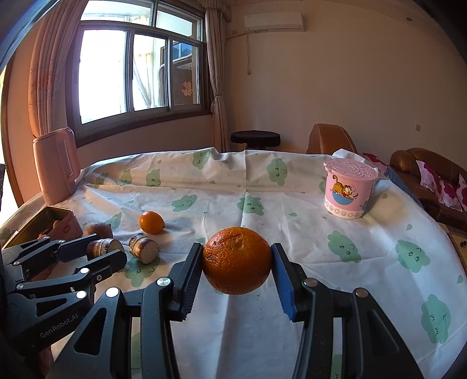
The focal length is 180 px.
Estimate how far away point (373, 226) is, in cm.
23.6
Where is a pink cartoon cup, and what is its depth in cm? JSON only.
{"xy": [350, 179], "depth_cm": 23.4}
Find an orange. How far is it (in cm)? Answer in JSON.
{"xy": [237, 257], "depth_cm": 9.7}
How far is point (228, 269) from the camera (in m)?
0.09
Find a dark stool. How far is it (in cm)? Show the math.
Location: (255, 138)
Edge pixels: (230, 139), (280, 139)
Span in pixels = 280 - 230 = 50 px
Physical span ~ 58.1 cm
Depth = focal length * physical span / span in pixels = 180 * 58.1 / 50 = 209.2 cm
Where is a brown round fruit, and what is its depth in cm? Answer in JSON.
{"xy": [102, 229], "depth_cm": 19.4}
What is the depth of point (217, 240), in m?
0.11
